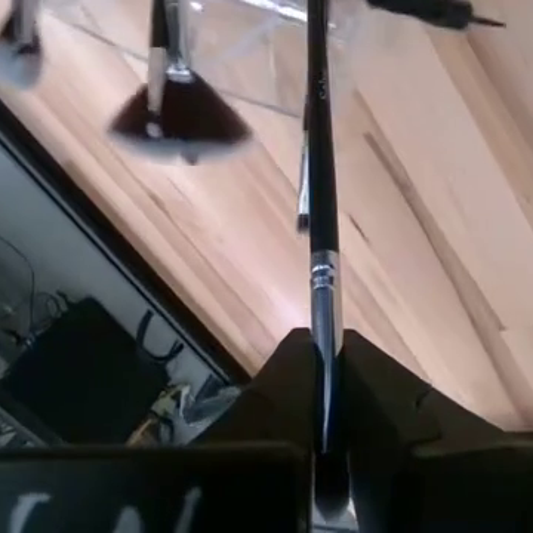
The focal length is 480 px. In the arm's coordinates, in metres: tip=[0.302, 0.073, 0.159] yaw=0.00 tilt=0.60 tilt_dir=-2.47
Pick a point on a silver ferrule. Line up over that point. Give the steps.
Silver ferrule: pixel (320, 319)
Spot straight below the gripper: (476, 102)
Error right in the picture ≈ 0.000 m
Error up in the picture ≈ 0.017 m (measured parallel to the ground, though from here the point appears below the landing spot)
Picture right, in the arm's axes = (cos(yaw), sin(yaw)) = (cos(0.00), sin(0.00)) = (1.000, 0.000)
Picture up, in the arm's axes = (-sin(yaw), cos(yaw)) = (0.000, 1.000)
Move = error right × picture right + error up × picture up = 0.000 × (1.000, 0.000) + 0.017 × (0.000, 1.000) = (0.000, 0.017) m
New position = tip + move = (0.302, 0.073) + (0.000, 0.017) = (0.302, 0.090) m
Distance to move = √(0.000² + 0.017²) = 0.017 m
Lined up before the move (within 0.02 m)? 0.017 < 0.02, so yes
